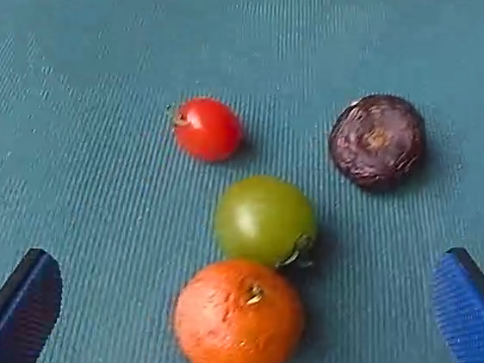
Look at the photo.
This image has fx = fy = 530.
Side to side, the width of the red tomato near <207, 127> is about 2.8 centimetres.
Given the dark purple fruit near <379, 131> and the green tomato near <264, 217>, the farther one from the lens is the dark purple fruit.
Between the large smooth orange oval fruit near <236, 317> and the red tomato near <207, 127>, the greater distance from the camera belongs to the red tomato.
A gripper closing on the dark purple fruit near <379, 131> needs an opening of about 3.8 centimetres.
